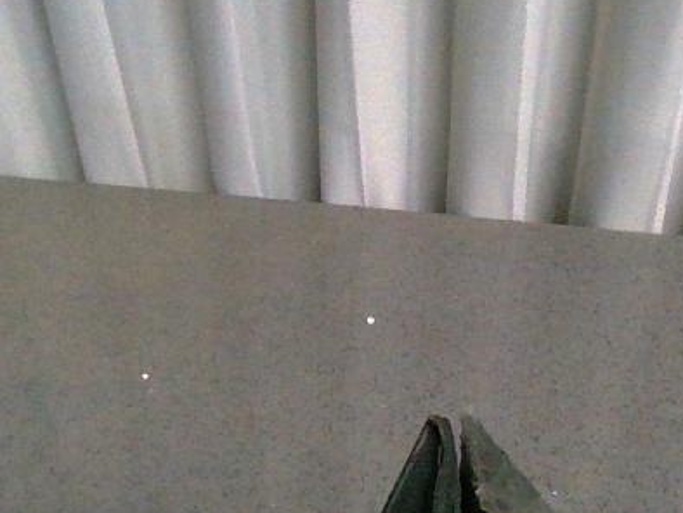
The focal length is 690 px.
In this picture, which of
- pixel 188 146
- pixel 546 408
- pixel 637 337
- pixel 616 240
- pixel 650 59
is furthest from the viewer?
pixel 188 146

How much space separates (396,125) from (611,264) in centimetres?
24.1

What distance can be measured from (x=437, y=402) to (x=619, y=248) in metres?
0.30

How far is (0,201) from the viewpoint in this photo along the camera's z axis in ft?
2.52

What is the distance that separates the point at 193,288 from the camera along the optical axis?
603 millimetres

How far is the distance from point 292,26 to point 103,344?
332 millimetres

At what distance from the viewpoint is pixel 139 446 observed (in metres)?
0.43

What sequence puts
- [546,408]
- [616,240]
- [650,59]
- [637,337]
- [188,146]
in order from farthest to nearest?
1. [188,146]
2. [616,240]
3. [650,59]
4. [637,337]
5. [546,408]

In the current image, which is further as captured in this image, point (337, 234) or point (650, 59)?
point (337, 234)

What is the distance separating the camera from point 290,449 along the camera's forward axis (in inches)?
16.79

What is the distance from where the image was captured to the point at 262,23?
2.150 ft

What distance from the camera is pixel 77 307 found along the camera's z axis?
578 mm

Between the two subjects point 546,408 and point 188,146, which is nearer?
point 546,408

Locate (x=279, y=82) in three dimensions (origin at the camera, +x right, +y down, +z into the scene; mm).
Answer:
(-58, -167, 681)

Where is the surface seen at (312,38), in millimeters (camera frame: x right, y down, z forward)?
(-25, -201, 655)

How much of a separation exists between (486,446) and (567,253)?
23.38 inches

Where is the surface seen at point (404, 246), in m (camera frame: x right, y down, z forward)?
(0.061, -0.009, 0.659)

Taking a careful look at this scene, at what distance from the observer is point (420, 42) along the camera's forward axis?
639 mm

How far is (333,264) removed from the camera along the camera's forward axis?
635mm

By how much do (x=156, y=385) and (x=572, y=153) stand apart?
17.64 inches

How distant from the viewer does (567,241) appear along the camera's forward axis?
0.67 metres

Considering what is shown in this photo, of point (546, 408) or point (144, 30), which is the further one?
point (144, 30)

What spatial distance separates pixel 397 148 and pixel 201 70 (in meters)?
0.20
